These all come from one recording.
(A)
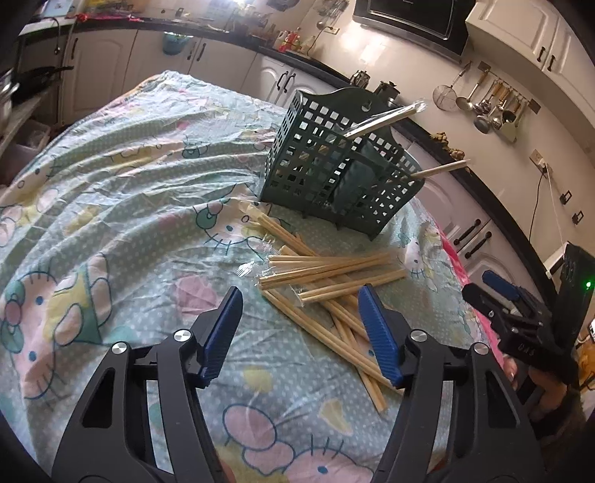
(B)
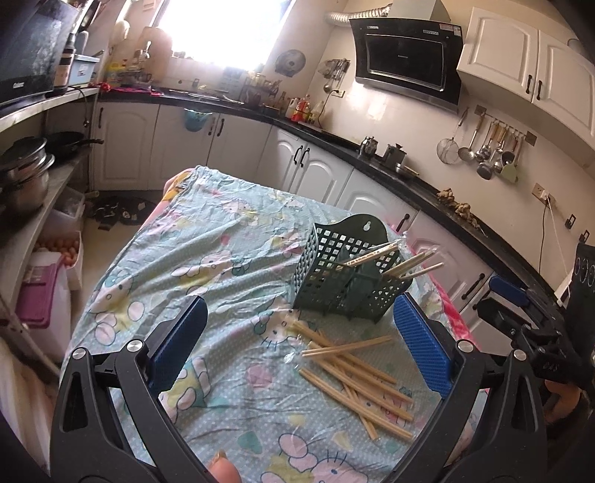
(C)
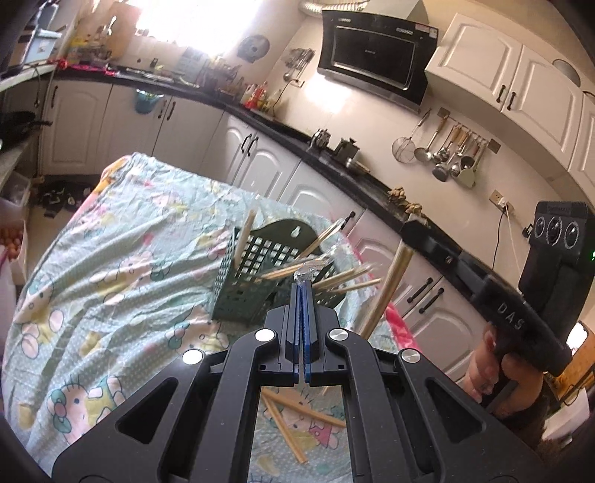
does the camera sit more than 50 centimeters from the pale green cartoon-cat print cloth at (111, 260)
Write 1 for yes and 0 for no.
0
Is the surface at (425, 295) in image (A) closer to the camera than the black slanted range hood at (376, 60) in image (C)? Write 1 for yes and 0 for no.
1
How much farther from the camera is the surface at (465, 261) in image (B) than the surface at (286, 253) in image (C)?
31.4 centimeters
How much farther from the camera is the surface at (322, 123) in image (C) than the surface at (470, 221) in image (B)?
60.0 centimeters
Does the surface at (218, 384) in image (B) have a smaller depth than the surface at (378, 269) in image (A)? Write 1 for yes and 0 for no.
1
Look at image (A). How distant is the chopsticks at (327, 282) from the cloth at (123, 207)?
19.2 centimeters
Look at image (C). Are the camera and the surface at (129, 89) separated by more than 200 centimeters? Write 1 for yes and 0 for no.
0
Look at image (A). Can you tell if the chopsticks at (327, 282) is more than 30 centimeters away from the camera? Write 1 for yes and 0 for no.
0
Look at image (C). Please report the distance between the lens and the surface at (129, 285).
25.9 centimeters
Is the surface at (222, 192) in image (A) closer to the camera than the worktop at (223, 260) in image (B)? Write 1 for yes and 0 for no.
1
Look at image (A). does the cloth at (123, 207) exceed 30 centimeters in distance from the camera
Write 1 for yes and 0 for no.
0
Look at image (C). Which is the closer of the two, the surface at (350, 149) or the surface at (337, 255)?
the surface at (337, 255)
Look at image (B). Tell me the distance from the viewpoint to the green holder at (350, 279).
32.8 centimeters
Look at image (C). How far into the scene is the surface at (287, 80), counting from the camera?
169.9 centimeters
